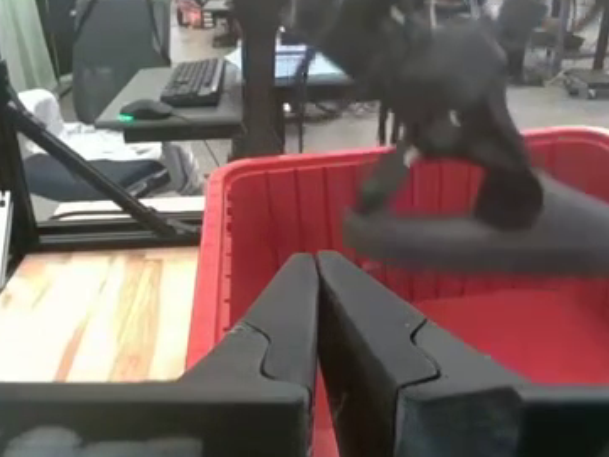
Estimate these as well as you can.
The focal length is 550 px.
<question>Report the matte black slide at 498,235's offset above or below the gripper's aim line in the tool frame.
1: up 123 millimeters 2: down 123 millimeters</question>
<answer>2: down 123 millimeters</answer>
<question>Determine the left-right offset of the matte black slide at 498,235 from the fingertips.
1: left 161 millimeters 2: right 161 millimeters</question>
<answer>2: right 161 millimeters</answer>
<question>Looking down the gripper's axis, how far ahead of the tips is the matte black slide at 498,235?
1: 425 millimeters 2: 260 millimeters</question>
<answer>2: 260 millimeters</answer>
